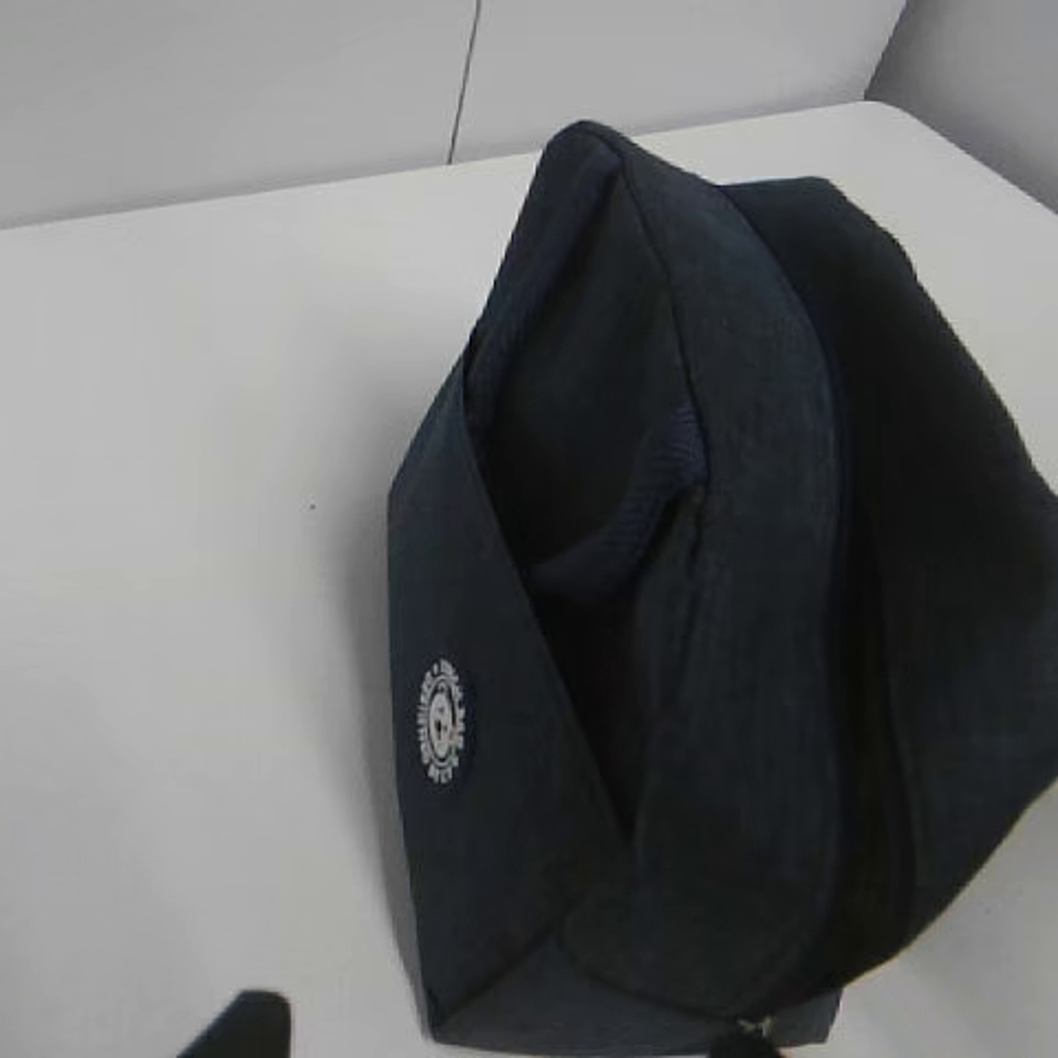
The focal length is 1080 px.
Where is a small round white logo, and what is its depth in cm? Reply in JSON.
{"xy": [441, 693], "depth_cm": 33.0}
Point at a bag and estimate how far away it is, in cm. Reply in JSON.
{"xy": [750, 605], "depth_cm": 23.7}
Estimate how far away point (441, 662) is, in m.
0.333
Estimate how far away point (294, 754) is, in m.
0.374
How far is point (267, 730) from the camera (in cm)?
37.7
